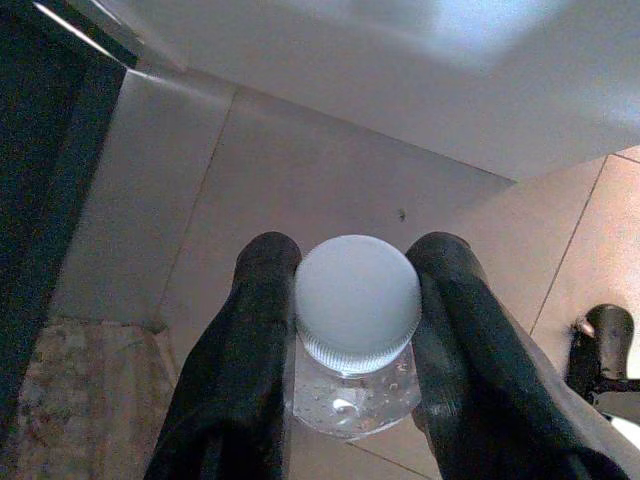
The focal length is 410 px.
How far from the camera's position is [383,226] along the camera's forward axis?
2.168 ft

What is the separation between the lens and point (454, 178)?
645 mm

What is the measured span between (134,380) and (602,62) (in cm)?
74.6

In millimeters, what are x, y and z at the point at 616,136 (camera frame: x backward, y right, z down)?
(-353, 255, -90)

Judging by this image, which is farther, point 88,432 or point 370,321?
point 88,432

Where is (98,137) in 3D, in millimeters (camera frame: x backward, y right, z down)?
(-689, -382, -173)

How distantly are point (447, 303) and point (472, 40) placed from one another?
0.855ft

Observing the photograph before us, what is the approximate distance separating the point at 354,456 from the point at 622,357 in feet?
1.443

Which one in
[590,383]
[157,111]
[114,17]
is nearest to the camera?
[114,17]

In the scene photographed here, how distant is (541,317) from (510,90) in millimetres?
434

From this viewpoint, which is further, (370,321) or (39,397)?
(39,397)

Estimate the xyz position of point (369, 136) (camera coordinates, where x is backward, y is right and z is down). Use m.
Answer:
(-0.658, 0.074, -0.166)

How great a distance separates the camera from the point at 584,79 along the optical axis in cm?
27.6

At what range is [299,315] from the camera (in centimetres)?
8.2

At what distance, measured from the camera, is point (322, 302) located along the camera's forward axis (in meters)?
0.082

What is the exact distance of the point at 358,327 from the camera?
0.265ft

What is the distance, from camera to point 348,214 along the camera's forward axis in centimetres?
66.7

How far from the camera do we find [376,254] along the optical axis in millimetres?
88

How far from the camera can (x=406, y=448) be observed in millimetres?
671

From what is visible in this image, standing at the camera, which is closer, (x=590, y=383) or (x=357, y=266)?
(x=357, y=266)

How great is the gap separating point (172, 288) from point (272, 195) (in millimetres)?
237

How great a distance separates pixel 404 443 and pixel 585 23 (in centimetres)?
64.2

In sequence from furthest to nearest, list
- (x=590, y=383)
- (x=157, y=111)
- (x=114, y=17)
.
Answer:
(x=157, y=111) → (x=590, y=383) → (x=114, y=17)
